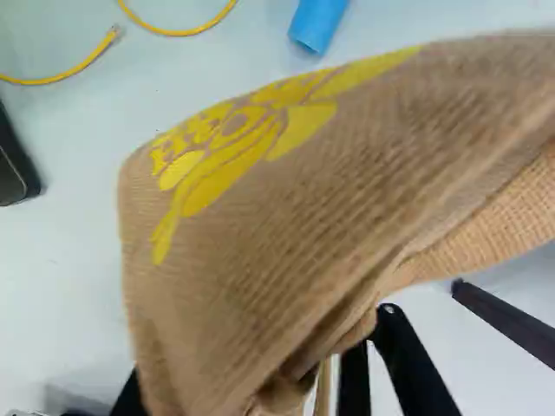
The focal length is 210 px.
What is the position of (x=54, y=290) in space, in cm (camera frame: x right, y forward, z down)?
(-39.3, 34.2, 12.8)

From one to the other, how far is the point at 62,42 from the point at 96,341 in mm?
482

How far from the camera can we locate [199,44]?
0.943ft

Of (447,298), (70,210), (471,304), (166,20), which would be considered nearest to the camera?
(166,20)

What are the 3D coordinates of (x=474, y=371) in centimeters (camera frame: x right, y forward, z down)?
(46.1, 48.5, 37.8)

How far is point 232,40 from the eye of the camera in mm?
290

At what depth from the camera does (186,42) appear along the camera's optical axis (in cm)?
28.5

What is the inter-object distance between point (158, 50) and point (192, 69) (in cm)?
5.0

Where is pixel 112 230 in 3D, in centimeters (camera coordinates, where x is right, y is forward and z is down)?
(-27.8, 33.2, 2.4)

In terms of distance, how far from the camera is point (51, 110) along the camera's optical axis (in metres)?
0.286

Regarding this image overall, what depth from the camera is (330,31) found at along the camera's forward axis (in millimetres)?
257

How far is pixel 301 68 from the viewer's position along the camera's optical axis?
30.8cm

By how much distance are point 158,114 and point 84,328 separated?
39.6 cm

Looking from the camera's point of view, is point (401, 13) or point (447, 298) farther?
point (447, 298)

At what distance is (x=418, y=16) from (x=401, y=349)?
44.6 centimetres

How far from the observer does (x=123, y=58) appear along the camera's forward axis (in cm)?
28.2

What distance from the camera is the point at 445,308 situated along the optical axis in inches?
16.99

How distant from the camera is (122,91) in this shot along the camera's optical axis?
0.953 feet

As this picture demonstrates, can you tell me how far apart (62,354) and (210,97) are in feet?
1.745

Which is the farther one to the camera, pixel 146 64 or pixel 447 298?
pixel 447 298

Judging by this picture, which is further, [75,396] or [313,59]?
[75,396]

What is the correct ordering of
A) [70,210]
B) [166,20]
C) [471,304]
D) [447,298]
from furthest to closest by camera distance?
1. [447,298]
2. [471,304]
3. [70,210]
4. [166,20]

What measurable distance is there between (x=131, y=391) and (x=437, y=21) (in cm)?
53.0
